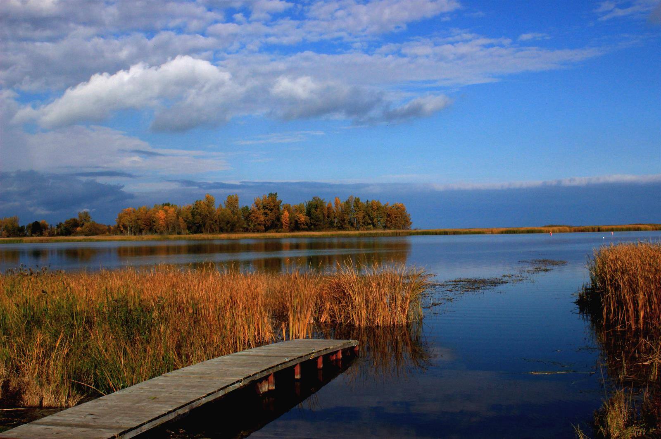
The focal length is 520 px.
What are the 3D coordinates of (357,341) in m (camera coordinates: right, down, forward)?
(0.53, 2.43, 10.36)

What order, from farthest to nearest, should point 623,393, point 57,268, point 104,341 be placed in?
point 57,268 > point 104,341 > point 623,393

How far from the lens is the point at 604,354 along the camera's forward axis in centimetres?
1028

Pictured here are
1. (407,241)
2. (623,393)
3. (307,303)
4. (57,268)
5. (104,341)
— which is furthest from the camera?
(407,241)

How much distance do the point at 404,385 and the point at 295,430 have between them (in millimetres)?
2437

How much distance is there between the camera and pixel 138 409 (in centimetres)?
571

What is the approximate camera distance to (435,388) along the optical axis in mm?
8359

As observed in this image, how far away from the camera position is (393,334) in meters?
12.3

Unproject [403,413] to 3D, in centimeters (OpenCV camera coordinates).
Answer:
(102, 273, 732)

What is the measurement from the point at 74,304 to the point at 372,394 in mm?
6173

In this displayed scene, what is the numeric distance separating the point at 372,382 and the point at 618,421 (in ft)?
12.5

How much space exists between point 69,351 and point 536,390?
741 cm

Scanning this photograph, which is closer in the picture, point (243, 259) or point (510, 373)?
point (510, 373)

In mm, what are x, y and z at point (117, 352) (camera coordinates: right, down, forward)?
(-3211, 2003, 7836)

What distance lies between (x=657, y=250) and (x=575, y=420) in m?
8.08

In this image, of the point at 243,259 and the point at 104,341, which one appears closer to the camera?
the point at 104,341

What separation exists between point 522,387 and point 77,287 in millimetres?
9435

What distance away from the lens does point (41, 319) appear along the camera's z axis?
9.62 meters

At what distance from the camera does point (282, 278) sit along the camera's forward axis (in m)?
15.4

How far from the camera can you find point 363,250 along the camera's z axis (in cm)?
4400

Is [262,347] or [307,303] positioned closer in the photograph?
[262,347]

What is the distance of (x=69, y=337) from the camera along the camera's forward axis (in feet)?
28.9

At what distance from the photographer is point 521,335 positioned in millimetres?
12250
